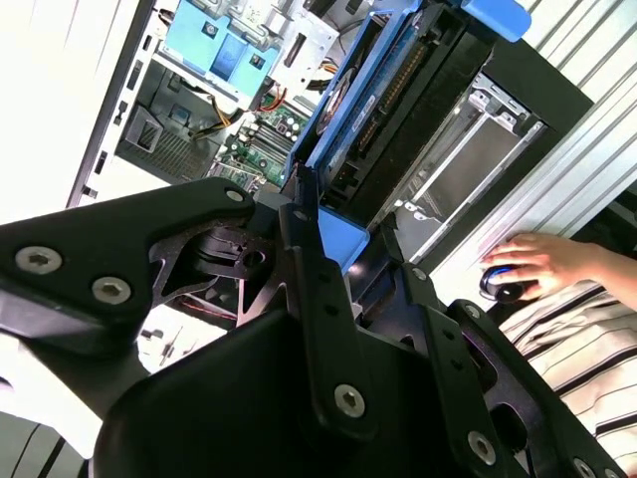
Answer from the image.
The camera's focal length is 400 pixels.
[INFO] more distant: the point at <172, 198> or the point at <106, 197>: point at <106, 197>
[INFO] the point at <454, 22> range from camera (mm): 122
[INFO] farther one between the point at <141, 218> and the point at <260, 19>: point at <260, 19>
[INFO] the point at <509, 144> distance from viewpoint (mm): 379
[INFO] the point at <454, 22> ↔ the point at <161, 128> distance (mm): 305
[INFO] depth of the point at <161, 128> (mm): 362
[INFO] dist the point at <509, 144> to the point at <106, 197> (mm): 401
